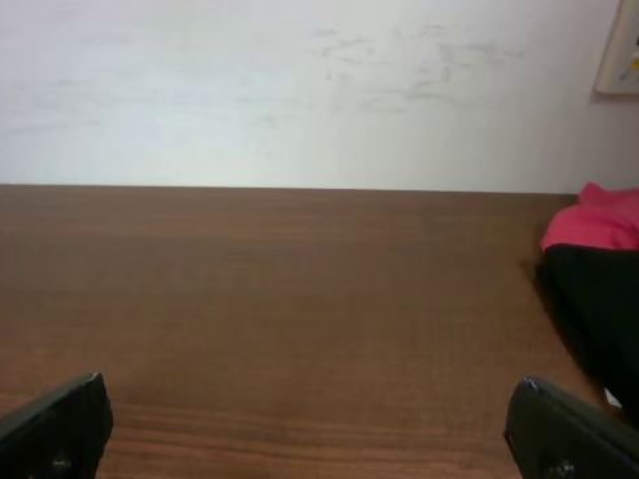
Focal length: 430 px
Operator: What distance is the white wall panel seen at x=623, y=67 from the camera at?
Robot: Approx. 53.1 centimeters
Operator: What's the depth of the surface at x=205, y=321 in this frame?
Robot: Approx. 37.4 centimeters
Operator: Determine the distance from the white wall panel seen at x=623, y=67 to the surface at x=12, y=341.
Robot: Approx. 71.5 centimeters
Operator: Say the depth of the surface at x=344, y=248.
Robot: Approx. 48.4 centimeters
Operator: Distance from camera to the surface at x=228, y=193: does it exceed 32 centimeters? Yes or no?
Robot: Yes
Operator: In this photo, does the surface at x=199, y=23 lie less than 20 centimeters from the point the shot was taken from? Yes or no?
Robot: No
